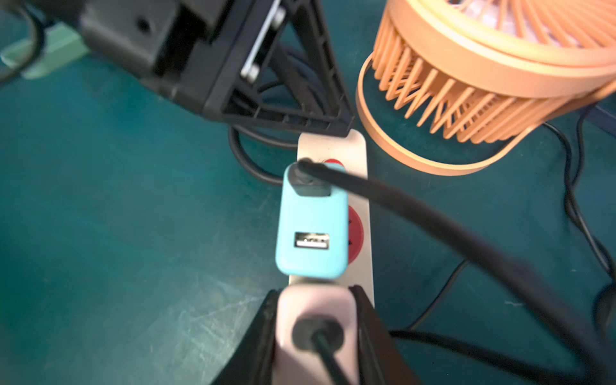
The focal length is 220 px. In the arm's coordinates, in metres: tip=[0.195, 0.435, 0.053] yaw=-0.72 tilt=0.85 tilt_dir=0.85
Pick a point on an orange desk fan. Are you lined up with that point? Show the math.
Orange desk fan: pixel (503, 64)
Spot straight below the gripper: (319, 307)
Gap right in the picture ~ 0.099 m
Gap up in the picture ~ 0.109 m
Picture right, in the arm's axes = (cos(yaw), sin(yaw)) = (cos(-0.72), sin(-0.72)) = (0.752, -0.659)
Picture up, in the arm's axes = (-sin(yaw), cos(yaw)) = (0.659, 0.752)
Move = gap right * picture right + gap up * picture up = 0.099 * (0.752, -0.659) + 0.109 * (0.659, 0.752) = (0.146, 0.017) m
New position = tip + move = (0.195, 0.435) + (0.146, 0.017) = (0.341, 0.452) m
Distance to move = sqrt(0.146**2 + 0.017**2) = 0.147 m
Lined up (within 0.02 m)? 0.147 >= 0.02, so no
